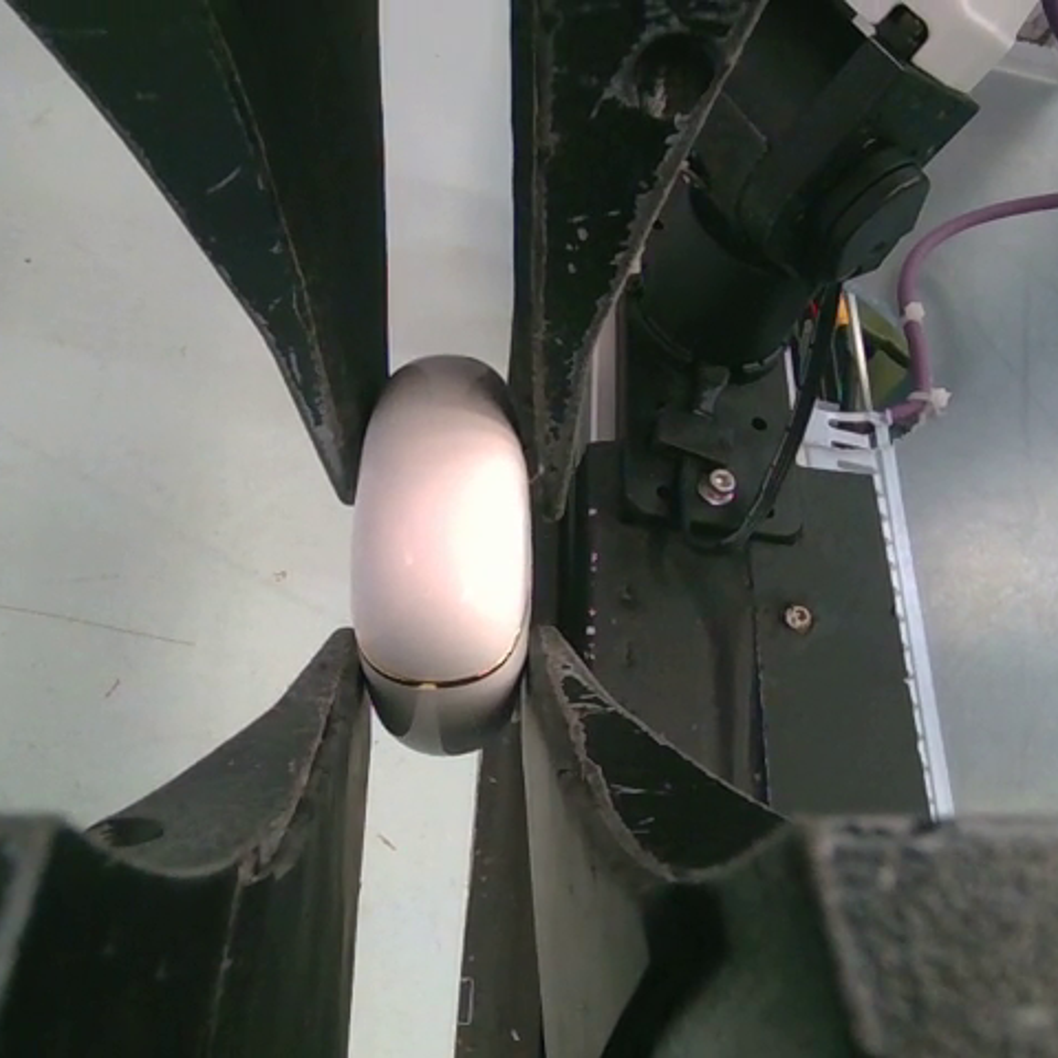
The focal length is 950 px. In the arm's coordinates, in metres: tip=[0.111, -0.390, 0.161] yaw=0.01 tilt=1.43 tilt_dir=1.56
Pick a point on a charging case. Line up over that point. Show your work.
Charging case: at (441, 552)
Where the gripper would land: (451, 643)
Error right in the image ≈ -0.007 m
Error up in the image ≈ -0.005 m, after correcting for the viewing angle (in raw pixels, the point is above the landing spot)
Image right, in the arm's axes = (cos(yaw), sin(yaw)) = (cos(0.01), sin(0.01)) = (1.000, 0.010)
Image up, in the arm's axes = (-sin(yaw), cos(yaw)) = (-0.010, 1.000)
Move = error right × image right + error up × image up = -0.007 × (1.000, 0.010) + (-0.005) × (-0.010, 1.000) = (-0.007, -0.005) m
Target = tip + move = (0.111, -0.390) + (-0.007, -0.005) = (0.104, -0.395) m
Distance to move = √((-0.007)² + (-0.005)²) = 0.009 m
Lined up before the move (within 0.02 m)? 0.009 < 0.02, so yes
